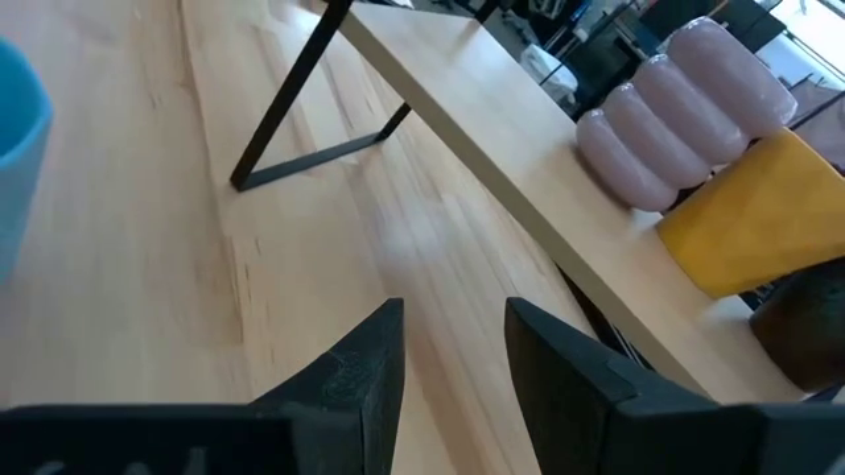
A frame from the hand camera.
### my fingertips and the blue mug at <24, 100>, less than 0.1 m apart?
No.

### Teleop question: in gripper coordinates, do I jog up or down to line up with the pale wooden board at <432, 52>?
In the gripper frame, pointing straight at the pale wooden board at <432, 52> requires the gripper to move up.

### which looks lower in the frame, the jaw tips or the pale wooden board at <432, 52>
The jaw tips are lower in the frame.

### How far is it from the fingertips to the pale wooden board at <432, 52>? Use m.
About 0.191 m from the pale wooden board at <432, 52>.

